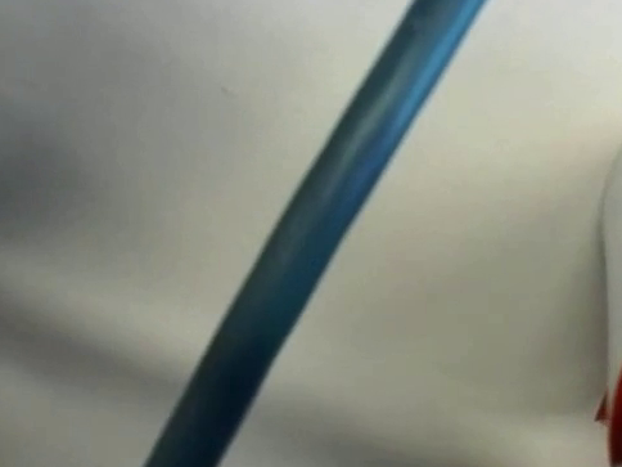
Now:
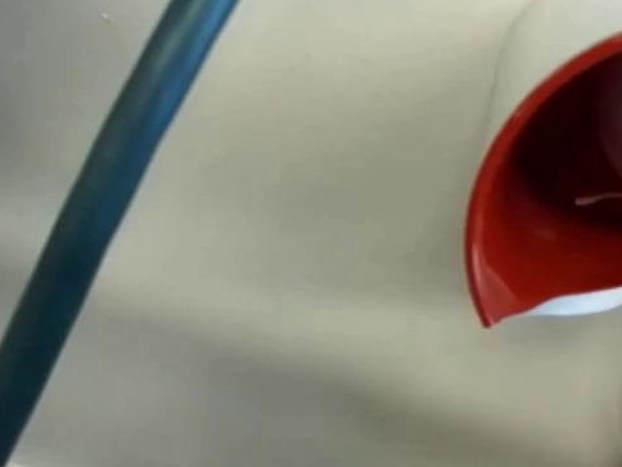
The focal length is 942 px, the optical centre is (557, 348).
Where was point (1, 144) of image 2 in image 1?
[102, 218]
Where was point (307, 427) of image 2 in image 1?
out of view
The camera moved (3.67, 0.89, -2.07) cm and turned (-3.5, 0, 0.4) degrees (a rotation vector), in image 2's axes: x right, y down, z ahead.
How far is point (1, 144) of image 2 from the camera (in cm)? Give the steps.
Same point in image 1: (102, 218)
Lens distortion: small
Corrected for the turn = (102, 218) rotated by (3.5, 0, -0.4) degrees = (96, 162)
Parallax in x = 96 - 1 = 95 px
Pixels from centre = 96 - 557 = -461 px
Depth = (focal length * move right - pixels from centre * move ahead) / parallax = (942 * 3.67 - (-461) * (-2.07)) / 95 = (3457.14 - 954.27) / 95 = 2502.87 / 95 = 26.3 cm
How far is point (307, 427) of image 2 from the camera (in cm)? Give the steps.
Same point in image 1: out of view, so can't triangulate
Estimated depth ≈ 32.4 cm
